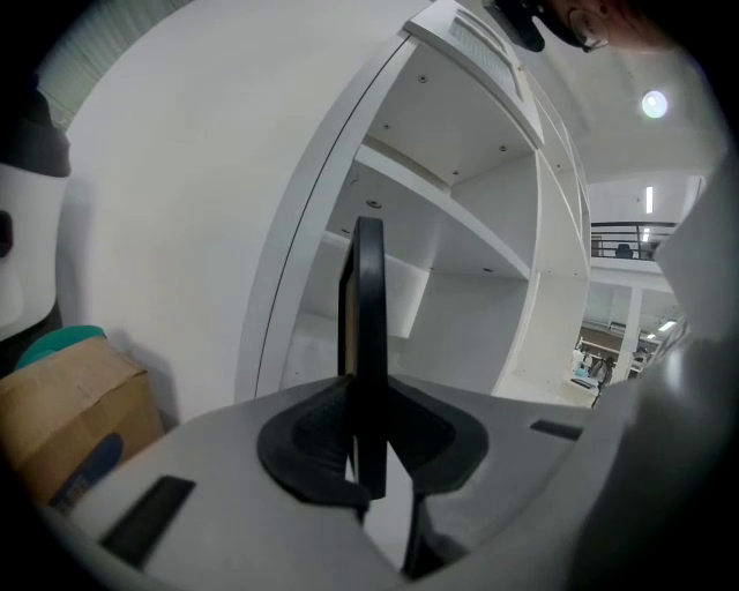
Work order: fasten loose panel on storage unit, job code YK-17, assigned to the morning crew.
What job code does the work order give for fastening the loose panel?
YK-17
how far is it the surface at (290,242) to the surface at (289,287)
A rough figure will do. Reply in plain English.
Straight line: 27mm.
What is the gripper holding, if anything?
A thin, black, upright object
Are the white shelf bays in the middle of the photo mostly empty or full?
Mostly empty
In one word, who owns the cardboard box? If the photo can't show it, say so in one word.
Unknown
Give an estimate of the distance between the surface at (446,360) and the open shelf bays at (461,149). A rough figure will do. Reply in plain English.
412mm or so.
